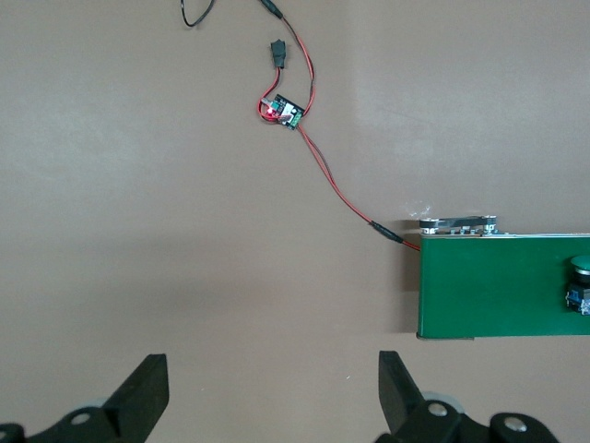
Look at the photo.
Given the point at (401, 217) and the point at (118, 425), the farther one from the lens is the point at (401, 217).
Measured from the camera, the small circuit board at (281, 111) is 53.9cm away.
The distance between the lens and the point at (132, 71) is 54.2cm.
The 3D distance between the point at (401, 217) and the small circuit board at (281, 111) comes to 25.0cm.
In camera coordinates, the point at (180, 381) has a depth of 60.9cm.
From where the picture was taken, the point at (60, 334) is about 59.9cm away.
